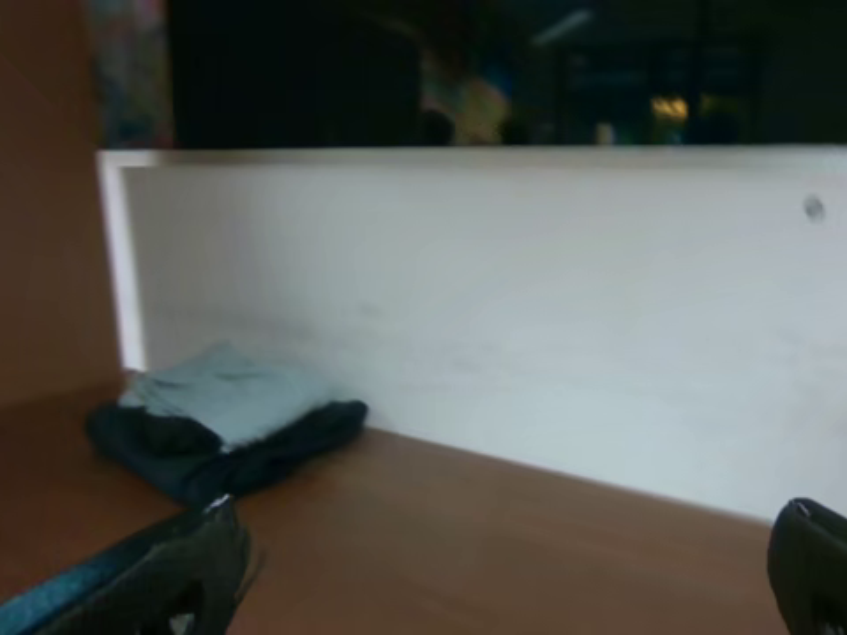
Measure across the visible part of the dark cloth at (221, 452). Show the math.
Real size ~ 26.1 cm
Opposite edges: (103, 454), (325, 452)
Size in pixels = sqrt((325 - 103)**2 + (454 - 452)**2) = 222 px
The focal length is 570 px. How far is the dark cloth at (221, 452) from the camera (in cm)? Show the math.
Depth = focal length * real size / size in pixels = 570 * 26.1 / 222 = 67.0 cm
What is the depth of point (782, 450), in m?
0.60
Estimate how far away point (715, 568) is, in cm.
52.8
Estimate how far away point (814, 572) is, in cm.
8.3
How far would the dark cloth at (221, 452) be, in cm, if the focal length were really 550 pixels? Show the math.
Depth = focal length * real size / size in pixels = 550 * 26.1 / 222 = 64.7 cm
